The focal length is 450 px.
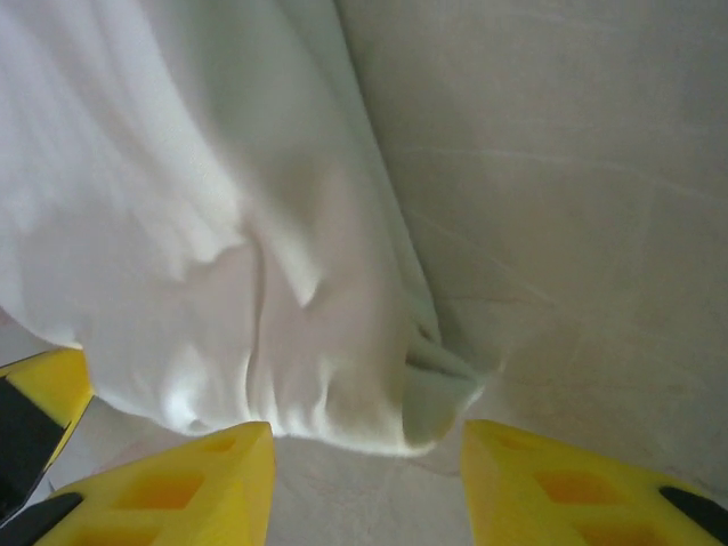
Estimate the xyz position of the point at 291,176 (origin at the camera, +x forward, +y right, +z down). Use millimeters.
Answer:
(95, -15, -21)

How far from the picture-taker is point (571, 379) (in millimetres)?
86

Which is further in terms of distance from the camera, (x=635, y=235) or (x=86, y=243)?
(x=86, y=243)

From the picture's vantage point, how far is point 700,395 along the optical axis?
74 millimetres

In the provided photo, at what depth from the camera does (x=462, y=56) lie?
76 millimetres

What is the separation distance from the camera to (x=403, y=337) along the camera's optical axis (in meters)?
0.097

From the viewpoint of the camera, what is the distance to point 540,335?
8.7cm

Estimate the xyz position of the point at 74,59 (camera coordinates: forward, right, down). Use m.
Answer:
(0.118, -0.077, -0.057)

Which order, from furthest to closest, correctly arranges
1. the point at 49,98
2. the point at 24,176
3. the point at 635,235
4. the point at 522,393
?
the point at 24,176, the point at 49,98, the point at 522,393, the point at 635,235

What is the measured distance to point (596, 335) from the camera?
0.263ft

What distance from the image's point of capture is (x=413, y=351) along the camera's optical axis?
0.325 feet

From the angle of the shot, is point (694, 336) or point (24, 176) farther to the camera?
point (24, 176)

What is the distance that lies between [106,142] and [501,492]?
13.2cm

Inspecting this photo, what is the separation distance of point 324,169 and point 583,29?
0.051 metres

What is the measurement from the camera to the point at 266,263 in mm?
111

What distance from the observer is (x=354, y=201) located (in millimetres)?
93

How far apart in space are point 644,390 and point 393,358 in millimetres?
47

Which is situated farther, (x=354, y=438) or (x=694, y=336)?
(x=354, y=438)

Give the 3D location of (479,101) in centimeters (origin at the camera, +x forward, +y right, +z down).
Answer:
(7.7, 2.0, -2.9)

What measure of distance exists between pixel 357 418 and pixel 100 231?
0.109 m

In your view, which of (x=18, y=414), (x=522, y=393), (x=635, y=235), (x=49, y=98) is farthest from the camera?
(x=18, y=414)

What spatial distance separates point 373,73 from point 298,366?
0.226 ft

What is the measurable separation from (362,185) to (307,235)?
0.057 feet
